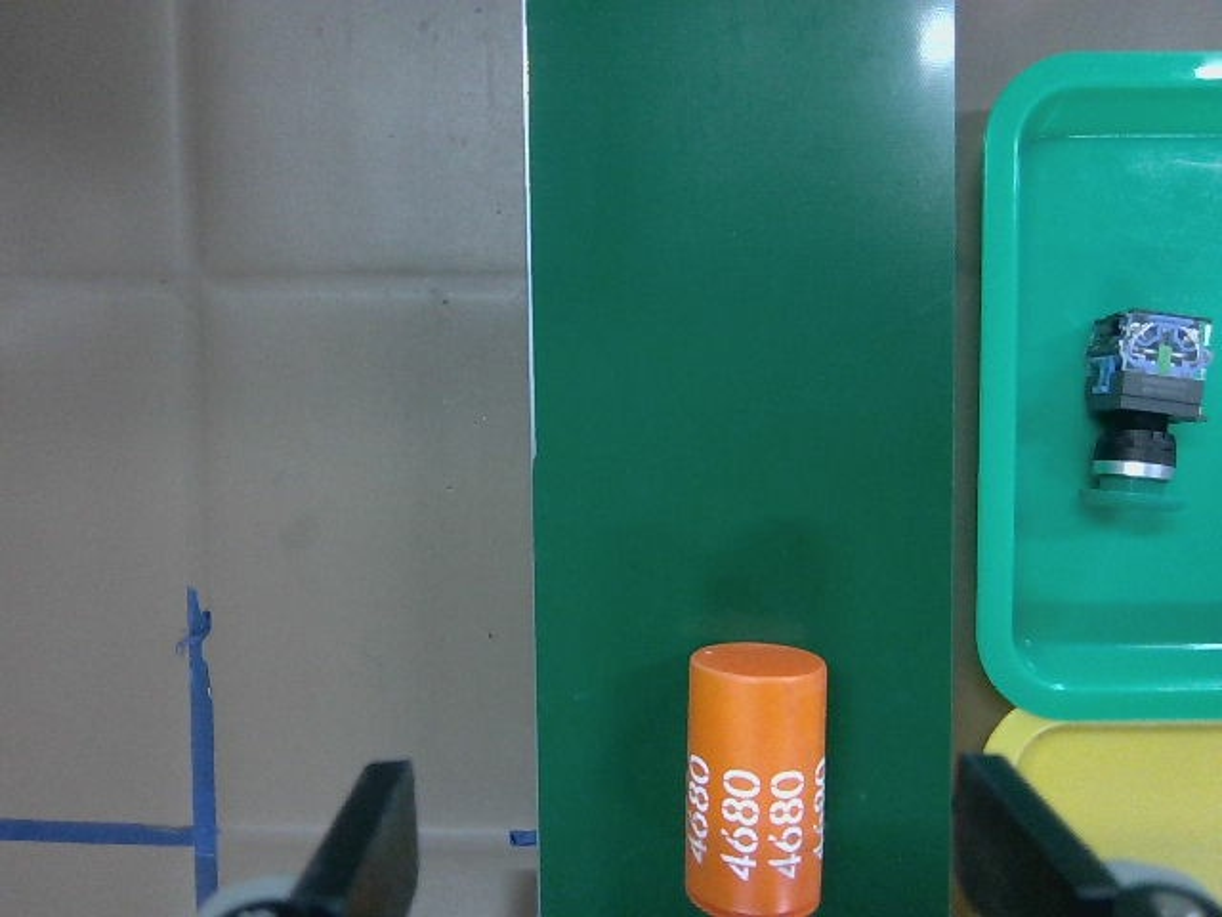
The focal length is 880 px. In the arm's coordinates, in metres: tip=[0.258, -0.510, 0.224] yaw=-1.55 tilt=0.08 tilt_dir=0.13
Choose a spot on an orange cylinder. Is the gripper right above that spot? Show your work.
Orange cylinder: at (757, 696)
Where the gripper would land: (655, 617)
Gap right in the picture ≈ 0.029 m
Gap up in the picture ≈ -0.016 m
Picture right, in the arm's axes = (cos(yaw), sin(yaw)) = (cos(-1.55), sin(-1.55)) = (0.021, -1.000)
Picture up, in the arm's axes = (-sin(yaw), cos(yaw)) = (1.000, 0.021)
Move = gap right × picture right + gap up × picture up = 0.029 × (0.021, -1.000) + (-0.016) × (1.000, 0.021) = (-0.015, -0.029) m
Goal = tip + move = (0.258, -0.510) + (-0.015, -0.029) = (0.243, -0.539) m
Length of the move = √((-0.015)² + (-0.029)²) = 0.033 m
Lined up (within 0.02 m)? 0.033 ≥ 0.02, so no
